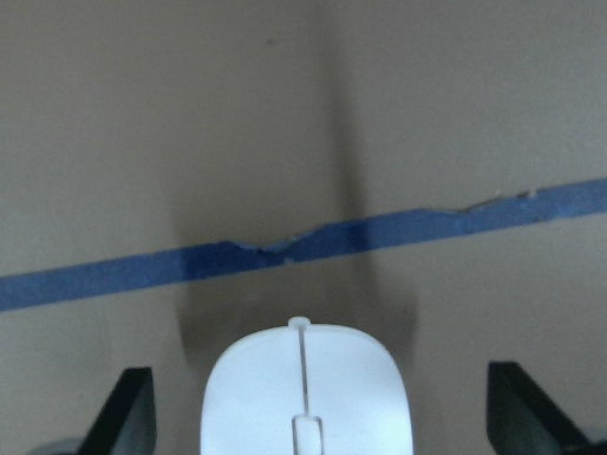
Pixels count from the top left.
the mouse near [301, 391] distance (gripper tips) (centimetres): 2
